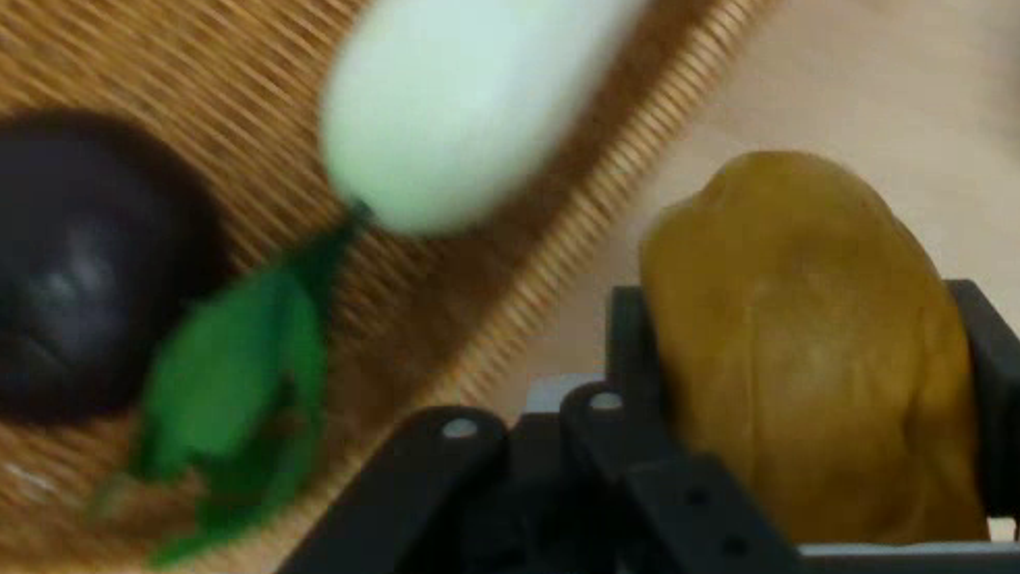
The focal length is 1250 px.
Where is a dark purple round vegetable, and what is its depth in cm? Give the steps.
Pixel: (57, 262)
Edges: (79, 112), (79, 423)
Size in the image = 423 - 112 = 311 px
True size ≈ 7.5 cm
Distance = focal length * true size / size in the image = 1250 * 7.5 / 311 = 30.1 cm
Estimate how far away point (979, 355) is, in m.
0.161
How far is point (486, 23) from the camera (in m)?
0.296
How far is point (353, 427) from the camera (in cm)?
31.5
